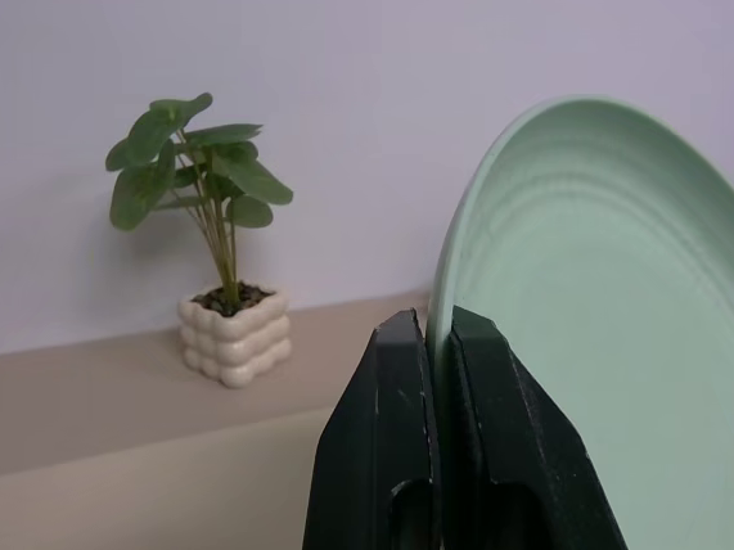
Of the pair point (636, 130) and point (485, 252), the one farther out is point (636, 130).
Of the pair point (723, 365) and point (126, 161), the one farther out is point (126, 161).
Of the pair point (622, 311) and point (349, 410), the one farther out is point (622, 311).
Looking through the camera, point (545, 171) is about 15.2 centimetres away.
